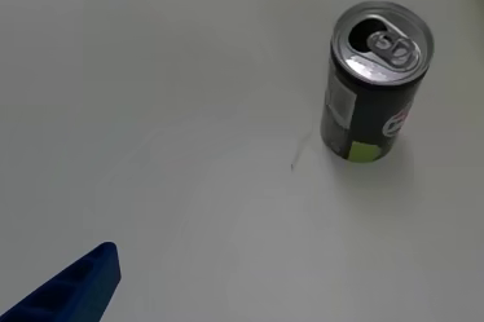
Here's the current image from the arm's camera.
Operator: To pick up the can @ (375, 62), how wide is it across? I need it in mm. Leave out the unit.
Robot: 45
